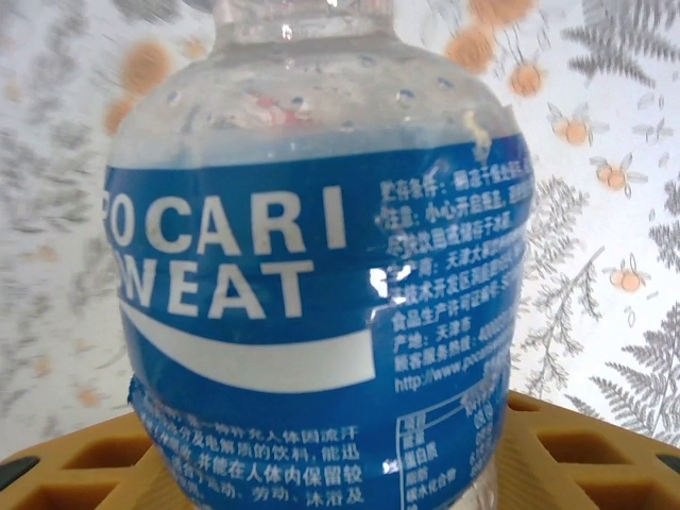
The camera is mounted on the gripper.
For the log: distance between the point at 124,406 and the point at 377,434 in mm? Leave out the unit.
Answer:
323
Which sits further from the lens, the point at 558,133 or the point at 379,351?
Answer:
point at 558,133
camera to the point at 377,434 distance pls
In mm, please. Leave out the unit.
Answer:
54
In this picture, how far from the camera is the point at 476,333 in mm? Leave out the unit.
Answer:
60
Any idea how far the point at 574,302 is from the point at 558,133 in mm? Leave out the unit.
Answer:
104
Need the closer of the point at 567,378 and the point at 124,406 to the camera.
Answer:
point at 567,378
